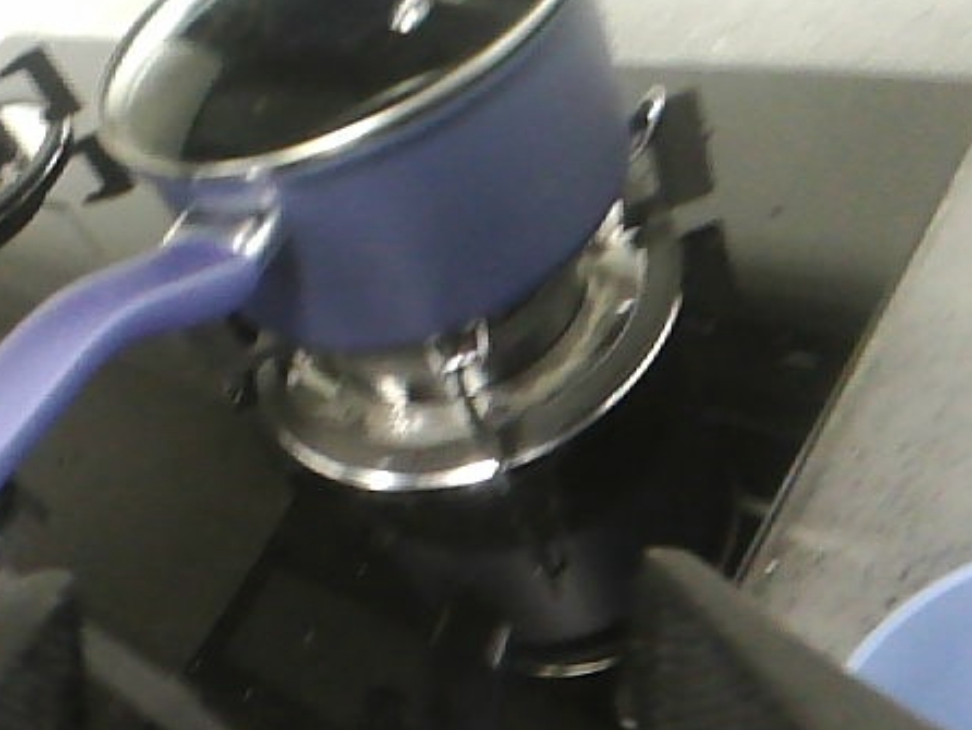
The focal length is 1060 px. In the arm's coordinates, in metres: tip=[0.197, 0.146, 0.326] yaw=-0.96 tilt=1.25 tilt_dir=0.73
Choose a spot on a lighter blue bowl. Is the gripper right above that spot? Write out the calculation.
Lighter blue bowl: pixel (960, 654)
Where the gripper would land: below the image
Gap right in the image ≈ 0.085 m
Gap up in the image ≈ 0.069 m
Image right, in the arm's axes = (cos(yaw), sin(yaw)) = (cos(-0.96), sin(-0.96)) = (0.574, -0.819)
Image up, in the arm's axes = (-sin(yaw), cos(yaw)) = (0.819, 0.574)
Move = gap right * image right + gap up * image up = 0.085 * (0.574, -0.819) + 0.069 * (0.819, 0.574) = (0.105, -0.030) m
New position = tip + move = (0.197, 0.146) + (0.105, -0.030) = (0.302, 0.116) m
Length of the move = sqrt(0.105^2 + (-0.030)^2) = 0.109 m
Lined up (within 0.02 m)? 0.109 >= 0.02, so no
